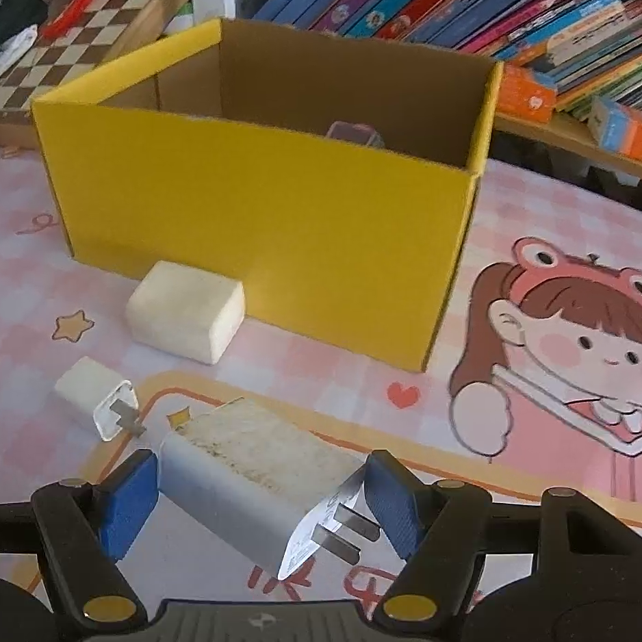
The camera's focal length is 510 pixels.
To grasp the white block located at 182,311, the gripper must open about 0.059m.
The white block located at 182,311 lies at a distance from the yellow-rimmed cardboard box located at 190,150 of about 0.080m.
The estimated depth of the yellow-rimmed cardboard box from the camera is 0.224m.
